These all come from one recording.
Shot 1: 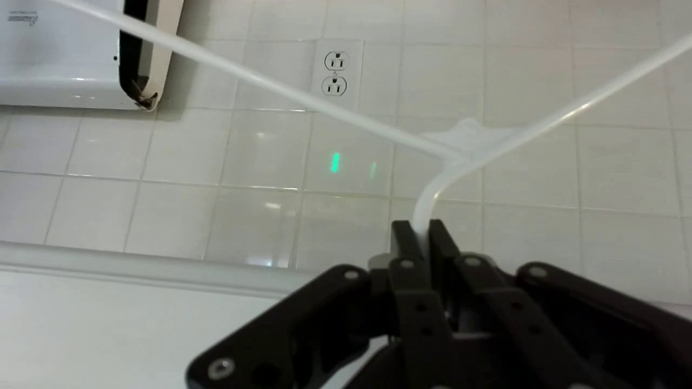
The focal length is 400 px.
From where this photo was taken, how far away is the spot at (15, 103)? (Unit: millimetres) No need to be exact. 536
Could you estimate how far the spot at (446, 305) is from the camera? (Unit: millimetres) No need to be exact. 132
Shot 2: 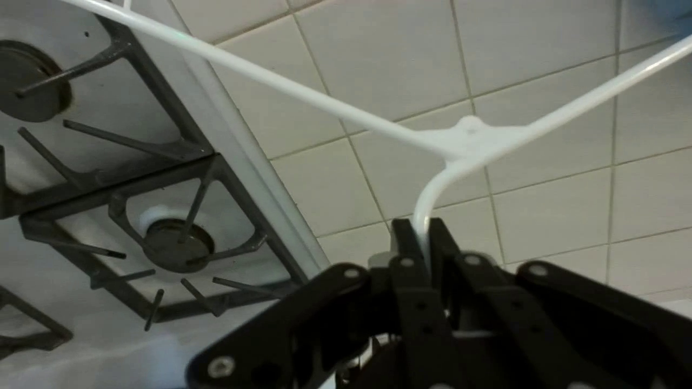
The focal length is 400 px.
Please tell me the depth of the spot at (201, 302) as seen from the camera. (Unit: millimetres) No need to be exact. 528
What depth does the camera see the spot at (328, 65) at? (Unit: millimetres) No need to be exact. 318
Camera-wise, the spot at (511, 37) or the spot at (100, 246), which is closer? spot at (511, 37)
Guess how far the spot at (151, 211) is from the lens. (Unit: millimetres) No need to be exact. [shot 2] 465
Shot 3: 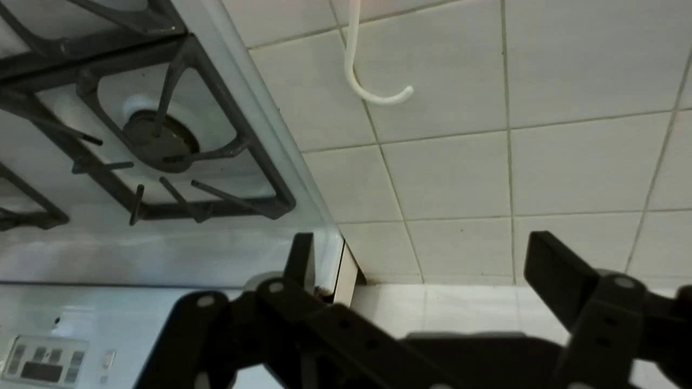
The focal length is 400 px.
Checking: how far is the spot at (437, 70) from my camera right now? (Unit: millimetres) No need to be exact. 303
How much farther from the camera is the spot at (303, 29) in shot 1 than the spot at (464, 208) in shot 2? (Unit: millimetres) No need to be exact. 166
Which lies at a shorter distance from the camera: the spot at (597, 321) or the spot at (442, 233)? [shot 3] spot at (597, 321)
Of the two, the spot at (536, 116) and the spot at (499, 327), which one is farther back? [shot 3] spot at (499, 327)
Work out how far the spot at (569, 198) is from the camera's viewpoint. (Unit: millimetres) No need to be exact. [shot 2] 400
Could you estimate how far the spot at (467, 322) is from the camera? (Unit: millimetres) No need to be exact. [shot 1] 119
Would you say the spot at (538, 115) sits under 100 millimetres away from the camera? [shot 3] No
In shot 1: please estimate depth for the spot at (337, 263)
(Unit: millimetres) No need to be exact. 492
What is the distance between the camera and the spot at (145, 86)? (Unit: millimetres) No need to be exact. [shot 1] 505
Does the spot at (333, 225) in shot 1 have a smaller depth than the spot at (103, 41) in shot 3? No
